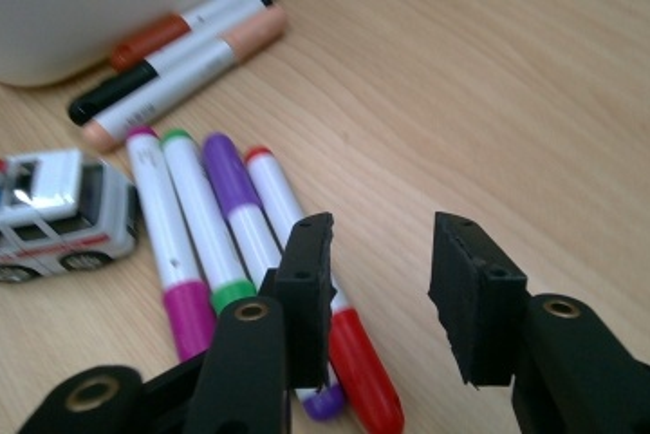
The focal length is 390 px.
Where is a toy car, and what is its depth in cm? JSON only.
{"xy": [51, 225], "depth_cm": 14.2}
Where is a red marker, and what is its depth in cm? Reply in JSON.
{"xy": [365, 380], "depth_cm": 13.9}
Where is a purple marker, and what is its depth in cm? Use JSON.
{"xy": [239, 203], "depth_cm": 17.0}
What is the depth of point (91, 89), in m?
0.194
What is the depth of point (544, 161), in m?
0.209
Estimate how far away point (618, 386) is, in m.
0.051
